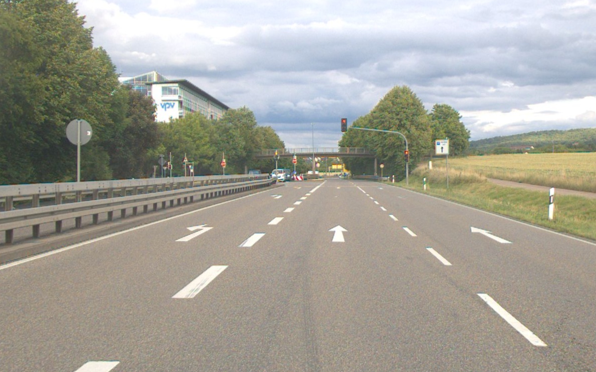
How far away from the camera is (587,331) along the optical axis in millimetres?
7515

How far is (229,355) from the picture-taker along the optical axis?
665 centimetres

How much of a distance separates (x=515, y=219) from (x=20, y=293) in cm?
1749

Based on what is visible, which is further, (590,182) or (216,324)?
(590,182)

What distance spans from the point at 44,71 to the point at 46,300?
43.3 m

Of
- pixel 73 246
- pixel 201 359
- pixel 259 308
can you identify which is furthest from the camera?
pixel 73 246

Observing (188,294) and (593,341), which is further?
(188,294)

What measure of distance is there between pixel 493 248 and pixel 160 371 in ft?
34.2

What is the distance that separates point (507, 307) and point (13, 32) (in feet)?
129

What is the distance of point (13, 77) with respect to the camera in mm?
40452

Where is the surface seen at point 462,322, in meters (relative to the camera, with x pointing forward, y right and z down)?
(7.94, 1.63, 1.30)

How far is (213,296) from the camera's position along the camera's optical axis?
965 centimetres

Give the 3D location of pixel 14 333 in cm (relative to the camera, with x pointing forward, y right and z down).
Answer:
(768, -261, 130)

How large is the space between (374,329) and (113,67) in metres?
52.5

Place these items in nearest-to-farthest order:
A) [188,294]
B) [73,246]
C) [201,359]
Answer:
[201,359]
[188,294]
[73,246]

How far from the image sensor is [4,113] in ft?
135

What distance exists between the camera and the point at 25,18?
46.6 meters

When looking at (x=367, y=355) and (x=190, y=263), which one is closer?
(x=367, y=355)

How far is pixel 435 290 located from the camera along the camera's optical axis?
10017 mm

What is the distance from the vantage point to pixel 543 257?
45.4ft

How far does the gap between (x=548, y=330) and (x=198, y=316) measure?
348 cm

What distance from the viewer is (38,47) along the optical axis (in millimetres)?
45562

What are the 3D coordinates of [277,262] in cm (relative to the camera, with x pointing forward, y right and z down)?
(1318, -34, 118)
